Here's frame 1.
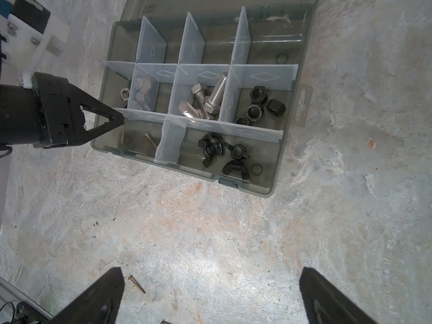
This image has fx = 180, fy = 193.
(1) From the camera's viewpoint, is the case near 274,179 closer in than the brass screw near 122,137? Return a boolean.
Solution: true
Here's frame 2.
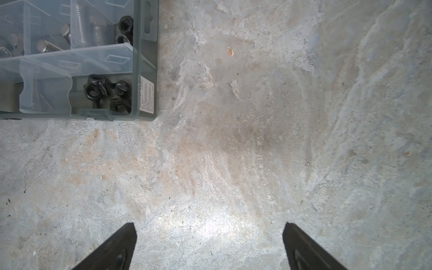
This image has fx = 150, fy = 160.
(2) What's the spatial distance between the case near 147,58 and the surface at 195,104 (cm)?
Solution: 7.2 centimeters
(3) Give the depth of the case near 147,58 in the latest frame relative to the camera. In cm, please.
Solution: 17.4 centimeters
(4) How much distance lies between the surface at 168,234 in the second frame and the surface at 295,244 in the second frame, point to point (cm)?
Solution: 17.3 centimeters
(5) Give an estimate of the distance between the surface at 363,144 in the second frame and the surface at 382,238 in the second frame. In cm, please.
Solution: 8.8 centimeters
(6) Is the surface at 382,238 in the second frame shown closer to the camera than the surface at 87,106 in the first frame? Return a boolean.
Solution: true
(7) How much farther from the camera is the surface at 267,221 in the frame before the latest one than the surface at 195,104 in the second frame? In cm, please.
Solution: 5.0 centimeters
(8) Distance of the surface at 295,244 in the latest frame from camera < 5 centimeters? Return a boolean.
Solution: false
